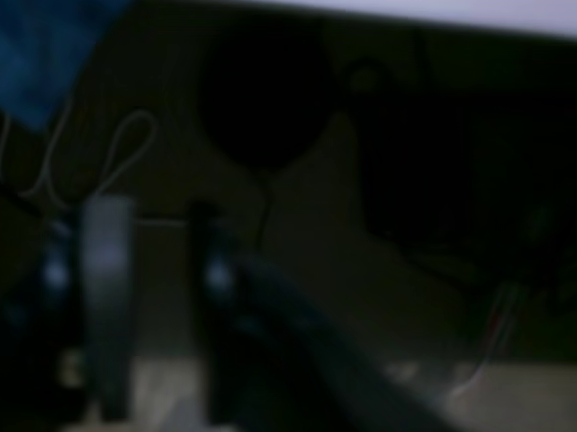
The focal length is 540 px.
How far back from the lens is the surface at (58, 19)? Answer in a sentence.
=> The depth of the surface at (58, 19) is 14.4 cm.
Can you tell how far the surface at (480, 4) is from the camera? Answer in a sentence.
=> From the viewpoint of this photo, the surface at (480, 4) is 18.3 cm away.
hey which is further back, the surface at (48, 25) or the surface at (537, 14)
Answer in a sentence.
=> Depth comparison of the surface at (48, 25) and the surface at (537, 14): the farther is the surface at (537, 14).
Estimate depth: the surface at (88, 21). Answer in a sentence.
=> From where the picture was taken, the surface at (88, 21) is about 14.8 cm away.
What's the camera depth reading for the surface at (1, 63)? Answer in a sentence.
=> In this image, the depth of the surface at (1, 63) is roughly 14.3 cm.
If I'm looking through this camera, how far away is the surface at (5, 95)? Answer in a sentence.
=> The surface at (5, 95) is at a depth of 14.7 cm.
